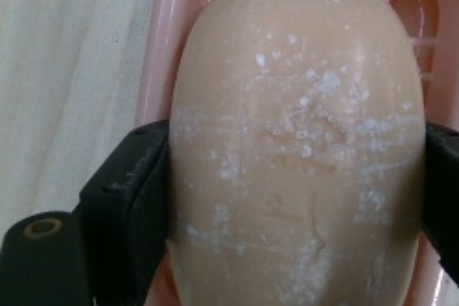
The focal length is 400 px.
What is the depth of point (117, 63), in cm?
13.2
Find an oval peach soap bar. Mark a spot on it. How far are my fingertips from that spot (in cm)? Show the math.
Where the fingertips would meet: pixel (290, 150), depth ≈ 11.4 cm
Oval peach soap bar: pixel (297, 118), depth ≈ 7.4 cm
Forward = object depth − fingertip depth = 7.4 − 11.4 = -4.0 cm
Right of the fingertips ≈ -0.2 cm
Down from the fingertips ≈ -0.8 cm
Straight-line distance = √(forward² + right² + down²) = √((-4.0)² + (-0.2)² + (-0.8)²) = 4.1 cm
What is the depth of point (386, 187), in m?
0.08
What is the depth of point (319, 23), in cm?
7.7
